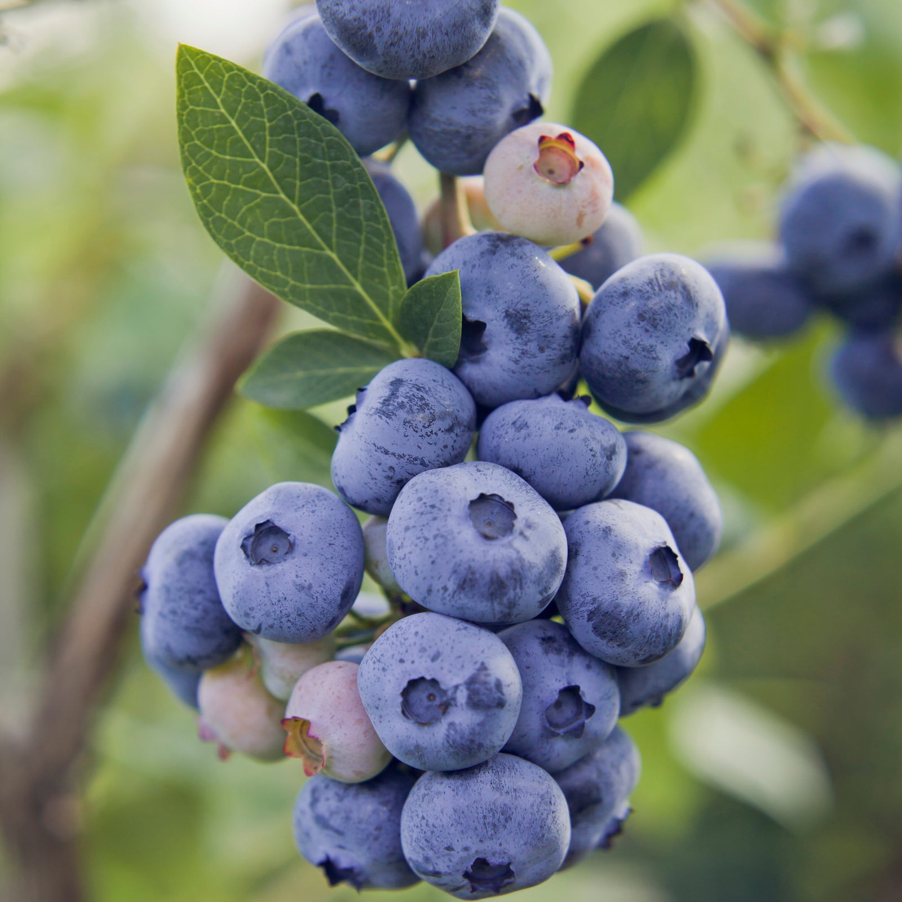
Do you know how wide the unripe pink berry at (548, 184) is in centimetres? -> Approx. 1.3 cm.
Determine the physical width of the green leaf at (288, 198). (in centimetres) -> Approx. 1.6 cm.
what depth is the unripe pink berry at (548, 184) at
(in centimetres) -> Approx. 11.3 cm.
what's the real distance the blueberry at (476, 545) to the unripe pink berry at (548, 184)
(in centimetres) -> Approx. 3.7 cm.
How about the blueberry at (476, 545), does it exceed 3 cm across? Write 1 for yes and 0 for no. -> 0
